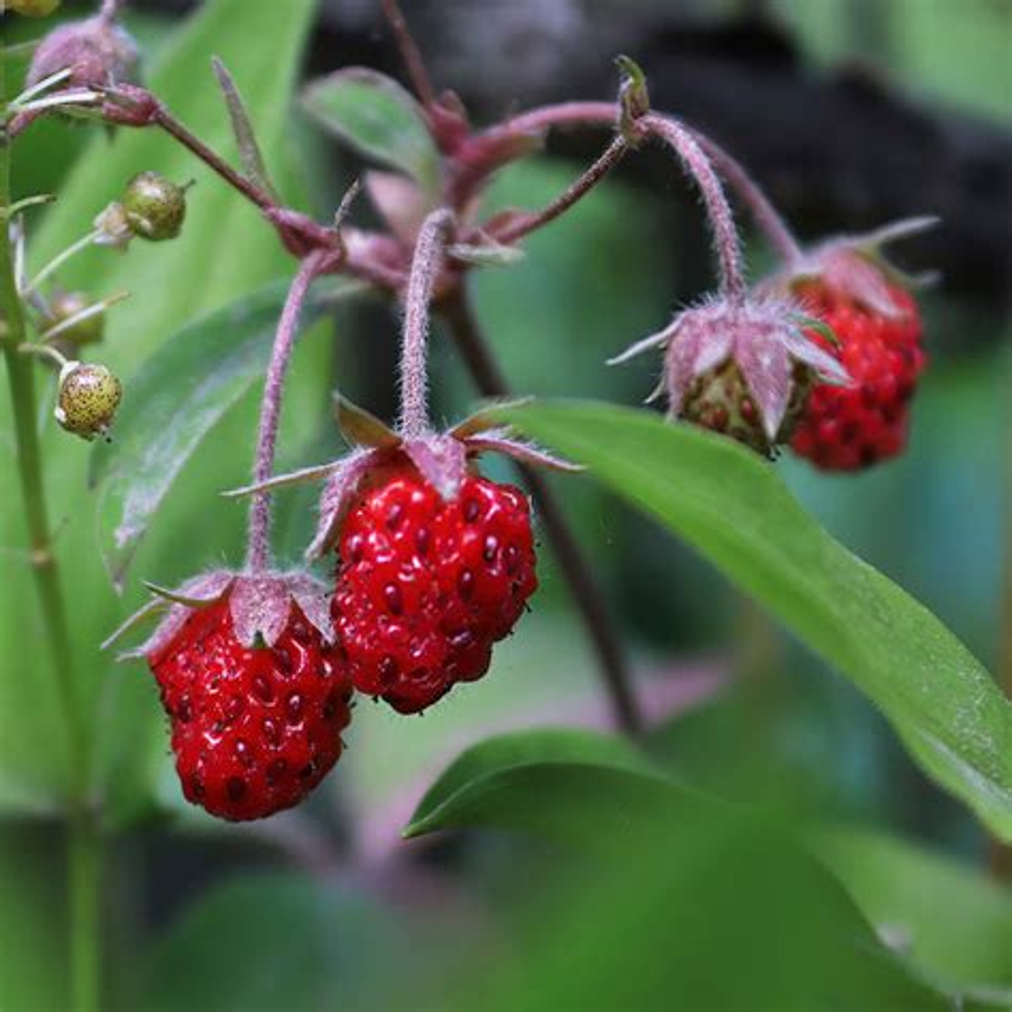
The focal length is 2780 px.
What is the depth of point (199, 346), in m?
0.16
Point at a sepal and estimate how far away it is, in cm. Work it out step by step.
Pixel: (244, 607)
Edges: (103, 643), (327, 596)
Apparent size = √((327 − 103)² + (643 − 596)²) = 229 px
Physical size ≈ 1.2 cm
Depth = focal length × physical size / apparent size = 2780 × 1.2 / 229 = 14.6 cm
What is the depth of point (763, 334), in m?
0.15
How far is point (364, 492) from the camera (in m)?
0.14
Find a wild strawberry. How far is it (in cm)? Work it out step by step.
Pixel: (423, 554)
Edges: (423, 434), (423, 707)
Apparent size = 707 − 434 = 273 px
Physical size ≈ 1.4 cm
Depth = focal length × physical size / apparent size = 2780 × 1.4 / 273 = 14.3 cm
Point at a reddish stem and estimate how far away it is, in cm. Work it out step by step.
Pixel: (276, 410)
Edges: (250, 568), (306, 257)
Apparent size = √((306 − 250)² + (568 − 257)²) = 316 px
Physical size ≈ 1.7 cm
Depth = focal length × physical size / apparent size = 2780 × 1.7 / 316 = 15.0 cm
